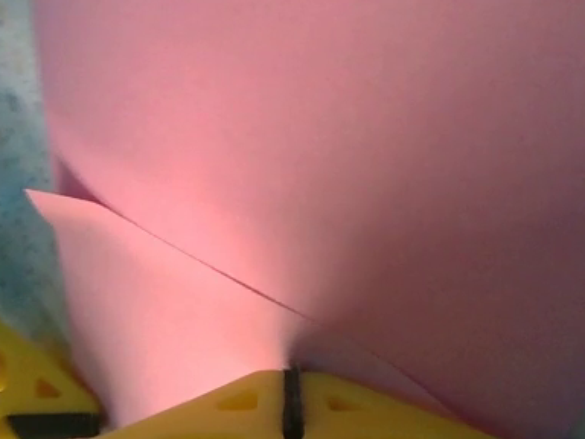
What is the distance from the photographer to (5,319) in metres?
0.170

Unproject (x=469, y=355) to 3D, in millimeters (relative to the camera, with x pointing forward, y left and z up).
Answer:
(73, -21, -16)

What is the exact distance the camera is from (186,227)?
0.100m

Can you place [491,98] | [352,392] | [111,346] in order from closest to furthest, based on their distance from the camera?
[491,98], [352,392], [111,346]

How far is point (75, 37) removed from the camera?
0.101m

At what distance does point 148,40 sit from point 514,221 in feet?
0.193

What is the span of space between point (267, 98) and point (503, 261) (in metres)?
0.036

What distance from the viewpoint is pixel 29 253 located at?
0.144 meters

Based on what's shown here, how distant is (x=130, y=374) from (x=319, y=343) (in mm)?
59

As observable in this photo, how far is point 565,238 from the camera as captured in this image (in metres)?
0.061

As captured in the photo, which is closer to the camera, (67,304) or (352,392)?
(352,392)

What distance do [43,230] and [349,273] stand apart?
0.277 feet

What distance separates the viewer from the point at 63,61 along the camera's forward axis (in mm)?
106

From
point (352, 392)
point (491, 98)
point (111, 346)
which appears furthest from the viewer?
point (111, 346)

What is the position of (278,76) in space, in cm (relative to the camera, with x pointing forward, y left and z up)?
(7.6, 0.2, 1.8)

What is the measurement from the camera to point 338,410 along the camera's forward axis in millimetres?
78

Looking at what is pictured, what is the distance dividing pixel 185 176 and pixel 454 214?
1.78 inches

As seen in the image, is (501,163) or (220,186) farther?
(220,186)

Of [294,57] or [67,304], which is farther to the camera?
[67,304]

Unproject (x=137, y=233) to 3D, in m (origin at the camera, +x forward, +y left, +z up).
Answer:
(0.109, 0.028, -0.003)

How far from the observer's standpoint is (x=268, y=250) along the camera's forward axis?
0.089m

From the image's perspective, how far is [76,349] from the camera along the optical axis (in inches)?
5.70

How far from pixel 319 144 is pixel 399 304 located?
0.023 meters
